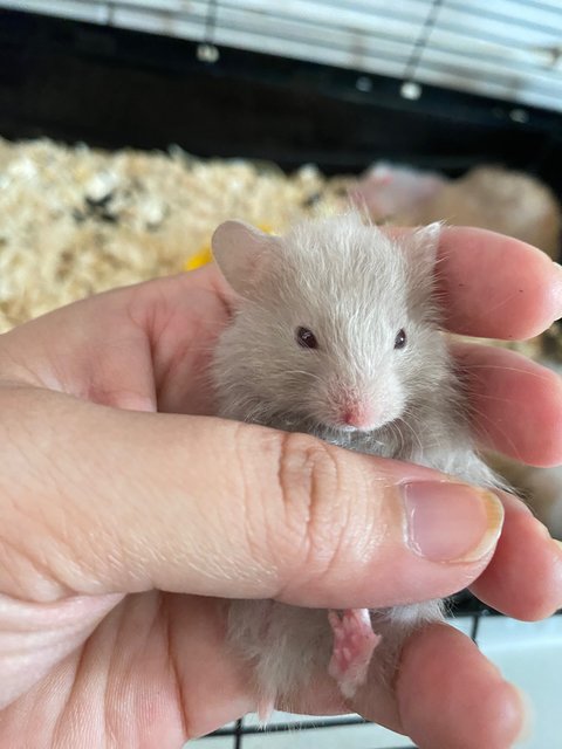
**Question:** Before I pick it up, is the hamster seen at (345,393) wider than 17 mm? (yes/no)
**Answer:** Yes

